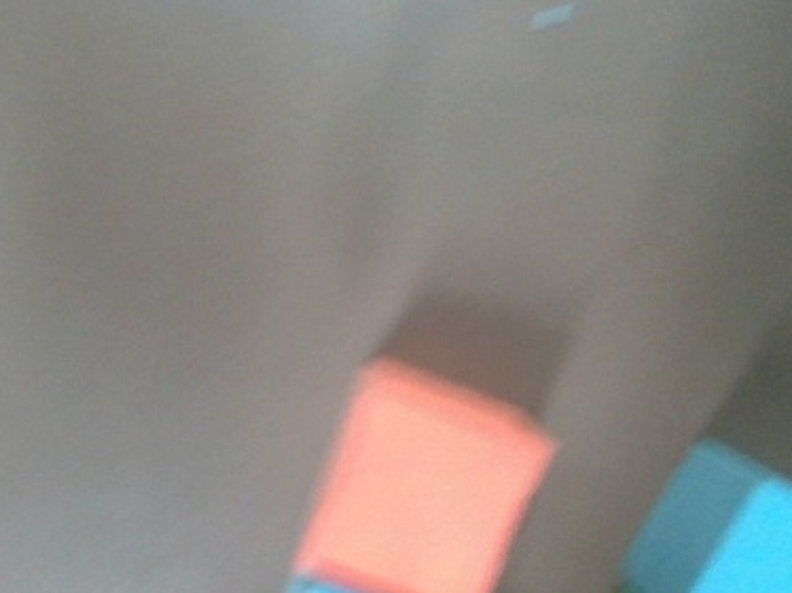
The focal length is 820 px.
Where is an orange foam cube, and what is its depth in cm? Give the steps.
Pixel: (437, 466)
Edges: (331, 461), (514, 527)
Size in the image = sqrt((514 - 331)^2 + (527 - 461)^2) = 195 px
Physical size ≈ 6.1 cm
Depth = focal length * physical size / size in the image = 820 * 6.1 / 195 = 25.7 cm
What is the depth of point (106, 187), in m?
0.300
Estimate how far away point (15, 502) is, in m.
0.329
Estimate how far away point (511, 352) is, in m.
0.302
